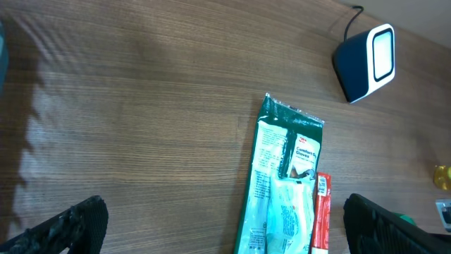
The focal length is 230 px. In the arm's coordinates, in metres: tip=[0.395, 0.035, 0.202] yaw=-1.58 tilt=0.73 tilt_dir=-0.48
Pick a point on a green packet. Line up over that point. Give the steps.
Green packet: at (289, 129)
Spot straight below the gripper: (160, 181)
Error right in the picture ≈ 0.197 m
Error up in the picture ≈ 0.082 m
Picture right, in the arm's axes = (cos(yaw), sin(yaw)) = (cos(-1.58), sin(-1.58)) = (-0.009, -1.000)
Picture up, in the arm's axes = (-sin(yaw), cos(yaw)) = (1.000, -0.009)
Move = error right × picture right + error up × picture up = 0.197 × (-0.009, -1.000) + 0.082 × (1.000, -0.009) = (0.080, -0.198) m
New position = tip + move = (0.395, 0.035) + (0.080, -0.198) = (0.475, -0.163) m
Distance to move = √(0.080² + (-0.198)²) = 0.214 m
Lined up before moving (within 0.02 m)? 0.214 ≥ 0.02, so no
